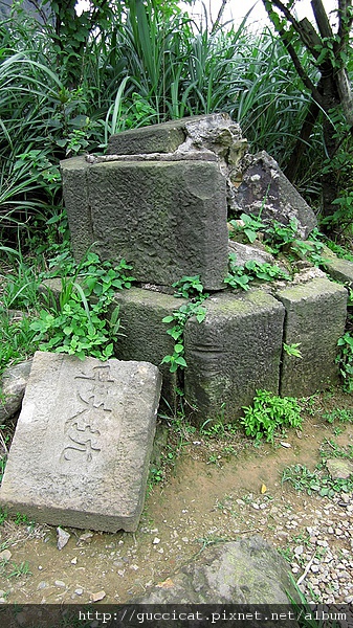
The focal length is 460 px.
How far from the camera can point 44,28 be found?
10.7ft

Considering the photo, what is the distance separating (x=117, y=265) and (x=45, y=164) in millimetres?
969

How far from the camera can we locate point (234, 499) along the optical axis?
1824mm

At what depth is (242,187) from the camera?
258 centimetres

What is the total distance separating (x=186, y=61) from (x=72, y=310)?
6.87ft

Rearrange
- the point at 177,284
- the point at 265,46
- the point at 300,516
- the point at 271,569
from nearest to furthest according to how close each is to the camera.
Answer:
the point at 271,569 < the point at 300,516 < the point at 177,284 < the point at 265,46

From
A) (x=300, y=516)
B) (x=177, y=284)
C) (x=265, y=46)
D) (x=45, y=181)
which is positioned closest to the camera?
(x=300, y=516)

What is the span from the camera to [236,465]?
1978 millimetres

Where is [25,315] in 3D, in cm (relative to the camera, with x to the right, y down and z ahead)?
(-76, 1, 234)

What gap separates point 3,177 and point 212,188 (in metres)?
1.62

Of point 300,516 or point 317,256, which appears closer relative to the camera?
point 300,516

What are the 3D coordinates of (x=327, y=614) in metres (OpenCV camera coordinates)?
(0.45, 0.90, 1.38)

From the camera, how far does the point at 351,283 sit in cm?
242

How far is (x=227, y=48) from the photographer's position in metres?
3.25

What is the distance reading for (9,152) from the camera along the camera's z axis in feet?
10.1

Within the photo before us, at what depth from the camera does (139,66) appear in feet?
10.1

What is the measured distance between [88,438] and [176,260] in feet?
2.84

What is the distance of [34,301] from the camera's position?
7.79 ft

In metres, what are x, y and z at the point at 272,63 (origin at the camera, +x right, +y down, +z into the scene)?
(0.66, -1.73, 3.18)

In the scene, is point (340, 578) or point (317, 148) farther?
point (317, 148)

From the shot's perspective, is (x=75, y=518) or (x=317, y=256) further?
(x=317, y=256)

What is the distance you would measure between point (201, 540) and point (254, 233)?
1.43 m

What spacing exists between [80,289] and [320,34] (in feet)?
7.21
